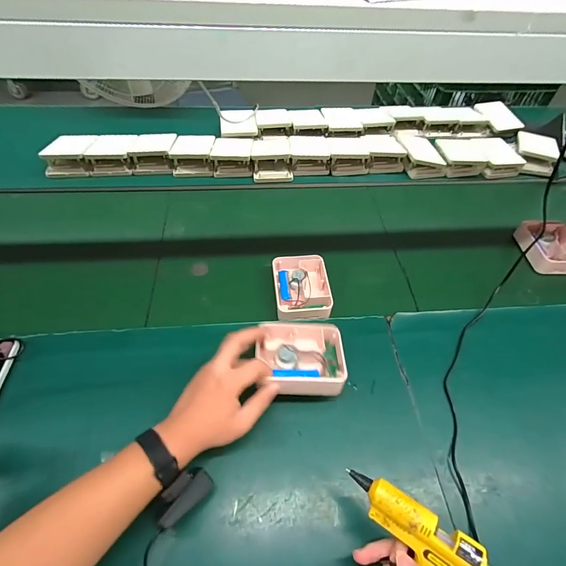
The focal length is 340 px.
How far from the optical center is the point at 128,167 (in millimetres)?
861

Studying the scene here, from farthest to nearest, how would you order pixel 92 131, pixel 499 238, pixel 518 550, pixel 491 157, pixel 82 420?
pixel 92 131 > pixel 491 157 > pixel 499 238 > pixel 82 420 > pixel 518 550

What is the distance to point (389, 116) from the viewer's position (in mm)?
1023

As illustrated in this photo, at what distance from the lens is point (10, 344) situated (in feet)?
1.79

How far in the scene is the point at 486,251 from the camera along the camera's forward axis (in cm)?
78.4

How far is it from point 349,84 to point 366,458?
6.024 ft

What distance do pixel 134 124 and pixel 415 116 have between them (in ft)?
2.82

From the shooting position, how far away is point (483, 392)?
54.7cm

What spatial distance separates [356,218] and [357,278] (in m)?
0.15

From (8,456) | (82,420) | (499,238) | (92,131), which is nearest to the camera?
(8,456)

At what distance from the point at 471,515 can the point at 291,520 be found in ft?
0.77

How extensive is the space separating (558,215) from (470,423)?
0.85 meters

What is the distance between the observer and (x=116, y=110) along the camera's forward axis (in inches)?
41.91

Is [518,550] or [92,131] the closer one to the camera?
[518,550]

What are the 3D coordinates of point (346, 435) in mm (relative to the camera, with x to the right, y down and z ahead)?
(92, 224, 505)

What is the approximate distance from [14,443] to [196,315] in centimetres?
32.0

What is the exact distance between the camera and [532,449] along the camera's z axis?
0.50 meters

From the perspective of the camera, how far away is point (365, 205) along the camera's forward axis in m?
0.84

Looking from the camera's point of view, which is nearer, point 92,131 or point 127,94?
point 92,131

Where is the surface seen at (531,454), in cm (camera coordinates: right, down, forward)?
(35.7, 24.6, 49.5)

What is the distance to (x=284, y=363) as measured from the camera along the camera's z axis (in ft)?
1.66

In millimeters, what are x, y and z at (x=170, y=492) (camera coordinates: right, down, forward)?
(-127, 236, 389)

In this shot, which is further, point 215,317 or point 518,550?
point 215,317
